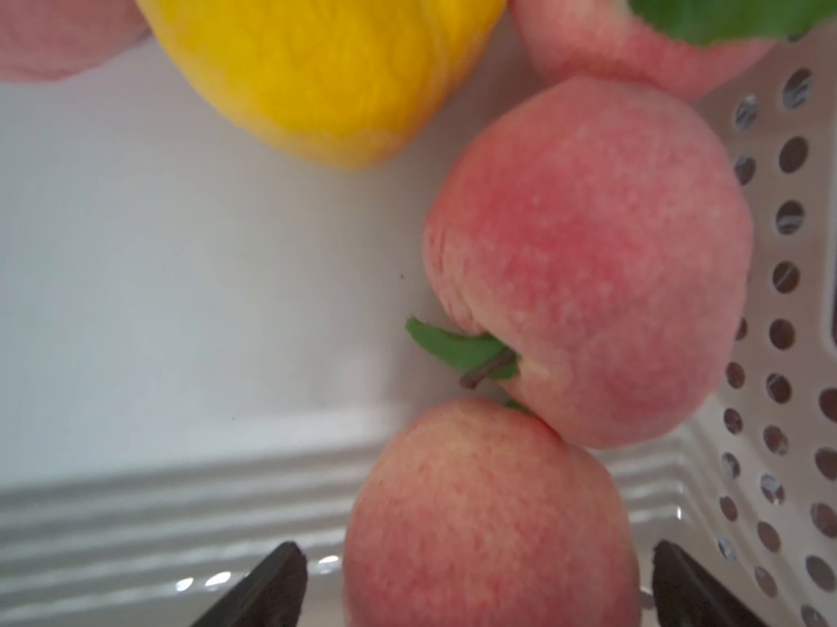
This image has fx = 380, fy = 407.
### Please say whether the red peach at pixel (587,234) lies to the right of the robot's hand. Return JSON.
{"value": true}

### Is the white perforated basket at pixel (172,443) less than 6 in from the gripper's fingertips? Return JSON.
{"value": true}

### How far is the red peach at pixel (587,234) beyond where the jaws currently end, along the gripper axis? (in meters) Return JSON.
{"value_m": 0.006}

